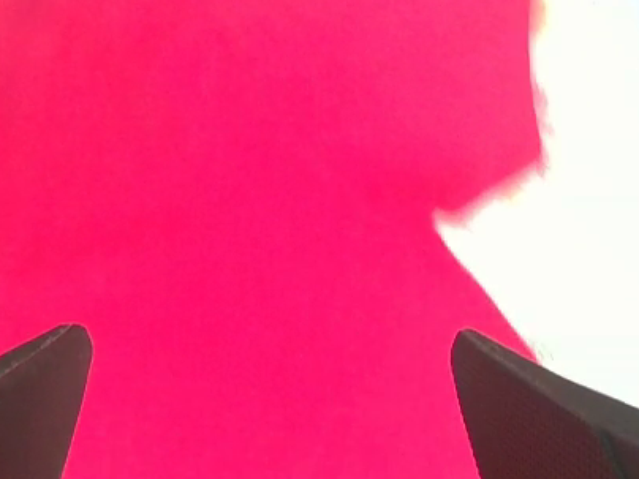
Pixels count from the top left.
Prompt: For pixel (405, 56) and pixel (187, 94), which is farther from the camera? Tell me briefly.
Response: Pixel (405, 56) sits farther back.

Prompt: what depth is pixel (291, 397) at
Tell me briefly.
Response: Roughly 32.4 centimetres from the viewpoint.

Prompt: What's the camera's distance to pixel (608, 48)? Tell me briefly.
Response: Its depth is about 37.9 centimetres.

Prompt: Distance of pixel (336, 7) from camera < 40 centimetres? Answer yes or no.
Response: Yes.

